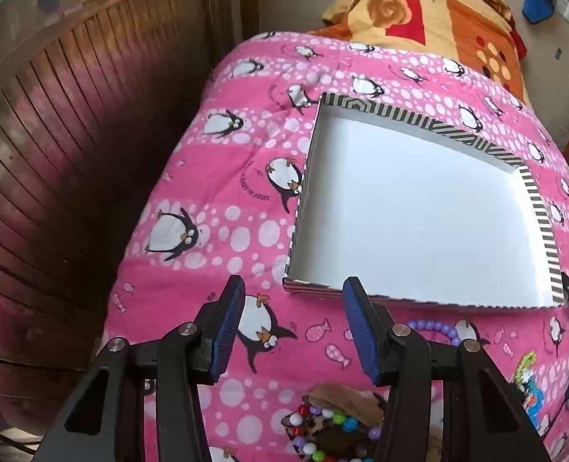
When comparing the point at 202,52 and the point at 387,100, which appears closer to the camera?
the point at 387,100

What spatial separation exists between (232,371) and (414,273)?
0.562ft

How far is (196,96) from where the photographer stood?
0.488 metres

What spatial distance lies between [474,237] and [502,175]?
157 mm

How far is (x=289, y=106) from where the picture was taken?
29.2 cm

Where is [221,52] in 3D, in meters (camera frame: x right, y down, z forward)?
(-0.167, -0.455, 0.506)

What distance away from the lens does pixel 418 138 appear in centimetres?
27.5

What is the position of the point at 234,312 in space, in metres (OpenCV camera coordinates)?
(-0.020, 0.033, 0.096)

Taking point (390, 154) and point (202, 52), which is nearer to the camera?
point (390, 154)

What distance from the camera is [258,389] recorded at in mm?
156

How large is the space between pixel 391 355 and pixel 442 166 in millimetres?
274

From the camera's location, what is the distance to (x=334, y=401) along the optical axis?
0.422ft

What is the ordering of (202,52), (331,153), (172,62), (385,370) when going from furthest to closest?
(202,52) → (172,62) → (331,153) → (385,370)

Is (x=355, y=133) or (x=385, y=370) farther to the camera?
(x=355, y=133)

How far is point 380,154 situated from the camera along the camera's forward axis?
25.9cm

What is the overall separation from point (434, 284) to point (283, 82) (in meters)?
0.311

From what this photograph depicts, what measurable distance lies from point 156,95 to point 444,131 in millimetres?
462

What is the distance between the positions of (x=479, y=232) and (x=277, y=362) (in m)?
0.248

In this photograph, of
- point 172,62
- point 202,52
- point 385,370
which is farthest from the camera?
point 202,52

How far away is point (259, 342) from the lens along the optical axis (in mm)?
174

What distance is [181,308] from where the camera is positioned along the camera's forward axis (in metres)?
0.182

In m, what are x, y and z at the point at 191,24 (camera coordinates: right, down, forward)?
(-0.194, -0.417, 0.351)

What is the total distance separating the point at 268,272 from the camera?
0.199 metres
